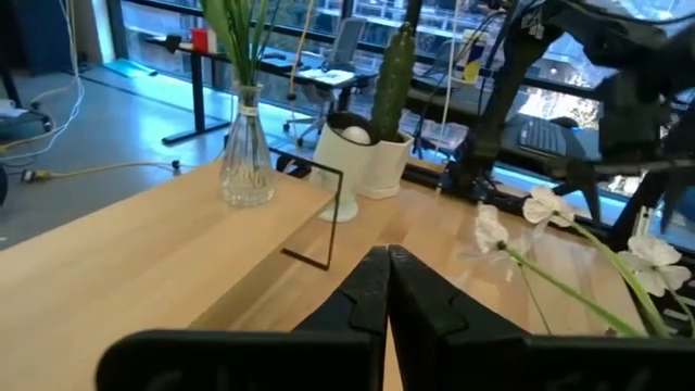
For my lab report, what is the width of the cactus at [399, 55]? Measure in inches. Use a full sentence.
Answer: The cactus at [399, 55] measures 2.6 in across.
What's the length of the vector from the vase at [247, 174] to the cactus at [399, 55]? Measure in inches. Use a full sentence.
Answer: The vase at [247, 174] and the cactus at [399, 55] are 16.8 in apart.
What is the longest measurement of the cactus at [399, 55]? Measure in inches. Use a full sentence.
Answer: At its longest, the cactus at [399, 55] measures roughly 9.2 in.
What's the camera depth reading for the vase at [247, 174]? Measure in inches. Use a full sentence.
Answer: The estimated depth of the vase at [247, 174] from the camera is 17.1 in.
